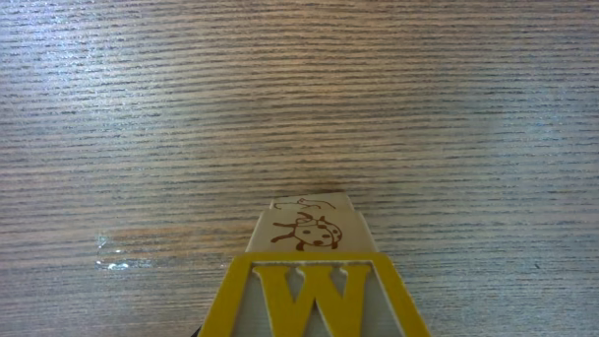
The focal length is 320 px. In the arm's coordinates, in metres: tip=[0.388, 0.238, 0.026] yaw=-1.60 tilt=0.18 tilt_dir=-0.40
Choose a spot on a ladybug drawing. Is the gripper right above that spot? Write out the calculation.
Ladybug drawing: pixel (316, 232)
Spot straight below the gripper: (306, 240)
Offset right in the picture ≈ 0.001 m
Offset up in the picture ≈ 0.021 m
Picture right, in the arm's axes = (cos(yaw), sin(yaw)) = (cos(-1.60), sin(-1.60)) = (-0.029, -1.000)
Picture up, in the arm's axes = (-sin(yaw), cos(yaw)) = (1.000, -0.029)
Move = offset right * picture right + offset up * picture up = 0.001 * (-0.029, -1.000) + 0.021 * (1.000, -0.029) = (0.021, -0.002) m
Target = tip + move = (0.388, 0.238) + (0.021, -0.002) = (0.409, 0.236) m
Distance to move = sqrt(0.021^2 + (-0.002)^2) = 0.021 m
Lined up (within 0.02 m)? 0.021 >= 0.02, so no
